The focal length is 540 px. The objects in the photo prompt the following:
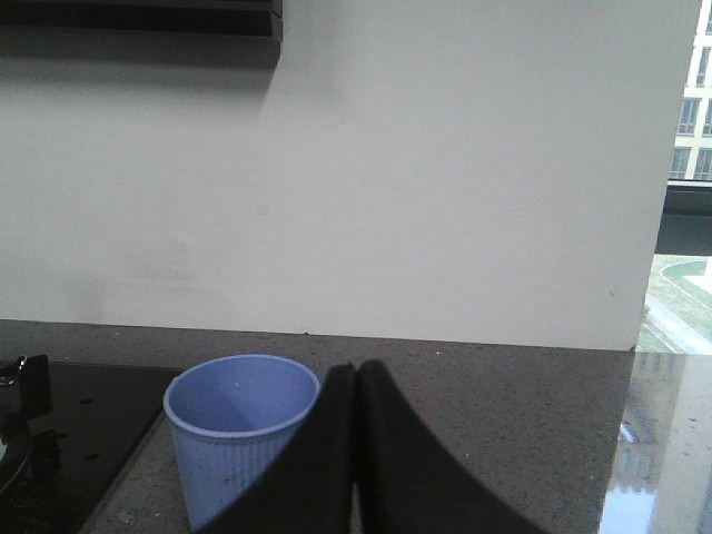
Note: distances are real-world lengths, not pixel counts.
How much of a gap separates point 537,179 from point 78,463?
47.2 centimetres

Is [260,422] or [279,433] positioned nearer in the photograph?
[279,433]

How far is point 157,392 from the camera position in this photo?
481 millimetres

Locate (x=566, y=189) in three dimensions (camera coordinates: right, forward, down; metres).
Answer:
(0.209, 0.554, -0.067)

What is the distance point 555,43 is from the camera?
51.5cm

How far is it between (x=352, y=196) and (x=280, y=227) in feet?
0.272

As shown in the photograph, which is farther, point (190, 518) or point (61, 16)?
point (61, 16)

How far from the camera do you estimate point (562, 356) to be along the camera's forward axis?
1.930 ft

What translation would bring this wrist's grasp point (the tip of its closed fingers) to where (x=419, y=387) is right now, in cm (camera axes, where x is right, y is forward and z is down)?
(5.6, 40.0, 9.3)

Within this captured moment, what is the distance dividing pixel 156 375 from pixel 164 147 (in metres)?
0.225

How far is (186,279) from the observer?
1.954ft

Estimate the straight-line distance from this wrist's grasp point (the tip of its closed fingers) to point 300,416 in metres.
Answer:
0.171

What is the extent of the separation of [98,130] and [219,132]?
0.391 feet

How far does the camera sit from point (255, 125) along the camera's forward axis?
55.0 cm

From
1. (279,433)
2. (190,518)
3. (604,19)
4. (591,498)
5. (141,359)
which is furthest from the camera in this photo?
(141,359)

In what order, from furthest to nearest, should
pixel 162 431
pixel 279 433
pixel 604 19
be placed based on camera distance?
pixel 604 19 > pixel 162 431 > pixel 279 433

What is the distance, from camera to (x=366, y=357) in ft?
1.853

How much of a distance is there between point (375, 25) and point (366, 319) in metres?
0.309

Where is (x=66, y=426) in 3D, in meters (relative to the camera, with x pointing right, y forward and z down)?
(-0.229, 0.428, 0.133)

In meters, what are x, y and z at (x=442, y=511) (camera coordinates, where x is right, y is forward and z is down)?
(0.010, 0.064, 0.030)

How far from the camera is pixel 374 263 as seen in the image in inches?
23.56

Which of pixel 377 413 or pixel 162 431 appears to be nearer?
pixel 377 413

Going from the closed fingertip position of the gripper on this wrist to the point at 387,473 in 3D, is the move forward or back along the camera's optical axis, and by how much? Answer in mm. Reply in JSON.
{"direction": "back", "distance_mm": 44}

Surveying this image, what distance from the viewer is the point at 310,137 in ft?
1.825

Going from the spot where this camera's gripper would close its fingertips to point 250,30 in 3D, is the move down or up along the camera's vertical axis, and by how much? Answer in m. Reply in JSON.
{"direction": "up", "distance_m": 0.216}

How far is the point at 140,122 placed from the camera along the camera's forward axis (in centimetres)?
54.6

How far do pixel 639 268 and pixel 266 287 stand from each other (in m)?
0.397
